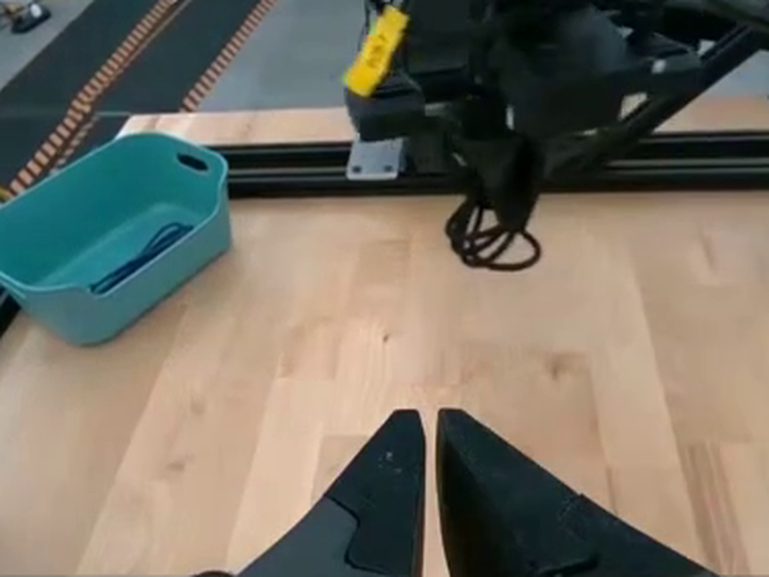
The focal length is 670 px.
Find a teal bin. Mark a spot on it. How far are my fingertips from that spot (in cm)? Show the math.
Where the fingertips would meet: pixel (427, 443), depth ≈ 11.0 cm
Teal bin: pixel (117, 228), depth ≈ 64.7 cm
Ahead = object depth - fingertip depth = 64.7 - 11.0 = 53.7 cm
Right of the fingertips ≈ -25.3 cm
Down from the fingertips ≈ -11.6 cm
Straight-line distance = √(ahead² + right² + down²) = √(53.7² + (-25.3)² + (-11.6)²) = 60.5 cm
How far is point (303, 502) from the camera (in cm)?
42.8
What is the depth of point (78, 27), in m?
3.351
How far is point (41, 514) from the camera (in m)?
0.440
